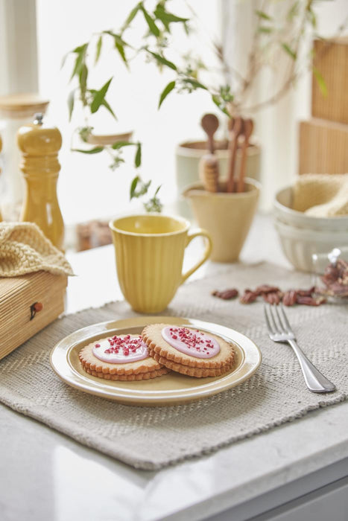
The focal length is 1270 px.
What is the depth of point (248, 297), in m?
1.450
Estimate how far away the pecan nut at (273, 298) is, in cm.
145.4
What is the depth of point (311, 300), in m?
1.441
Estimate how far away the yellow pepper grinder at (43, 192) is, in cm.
142.0
